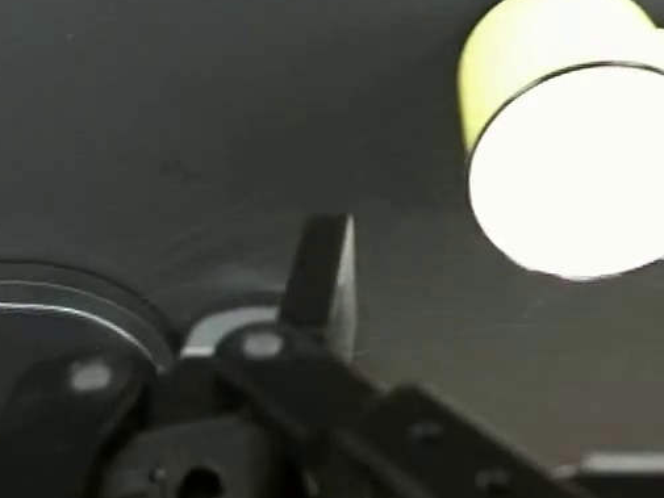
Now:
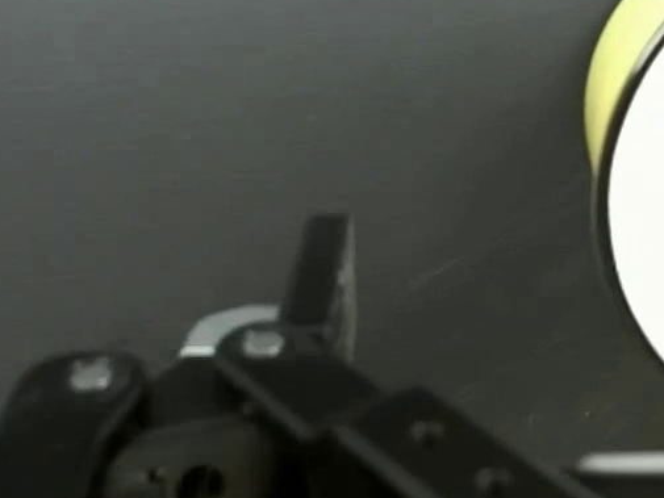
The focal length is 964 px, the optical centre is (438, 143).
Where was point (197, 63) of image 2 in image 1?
[232, 15]
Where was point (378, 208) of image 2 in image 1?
[334, 104]
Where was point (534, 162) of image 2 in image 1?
[429, 87]
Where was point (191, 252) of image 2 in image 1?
[216, 120]
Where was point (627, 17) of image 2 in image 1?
[493, 40]
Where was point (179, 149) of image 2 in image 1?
[215, 62]
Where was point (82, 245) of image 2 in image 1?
[147, 110]
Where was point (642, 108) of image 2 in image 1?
[495, 134]
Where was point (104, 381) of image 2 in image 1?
on the gripper
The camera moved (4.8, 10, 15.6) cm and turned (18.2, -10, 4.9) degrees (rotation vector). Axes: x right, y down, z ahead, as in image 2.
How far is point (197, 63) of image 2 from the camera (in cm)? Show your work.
In image 1: (232, 15)
Lens distortion: small
Corrected for the turn = (232, 15) rotated by (-18.2, 10, -4.9) degrees = (406, 335)
Shift in y = 335 - 63 = 272 px
Pixels from centre = 335 - 143 = 192 px
Depth = (focal length * move down - pixels from centre * move ahead) / shift = (964 * 10 - 192 * 15.6) / 272 = (9640 - 2995.2) / 272 = 6644.8 / 272 = 24.4 cm
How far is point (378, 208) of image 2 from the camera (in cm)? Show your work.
In image 1: (334, 104)
Lens distortion: small
Corrected for the turn = (334, 104) rotated by (-18.2, 10, -4.9) degrees = (514, 419)
Shift in y = 419 - 208 = 211 px
Pixels from centre = 419 - 143 = 276 px
Depth = (focal length * move down - pixels from centre * move ahead) / shift = (964 * 10 - 276 * 15.6) / 211 = (9640 - 4305.6) / 211 = 5334.4 / 211 = 25.3 cm
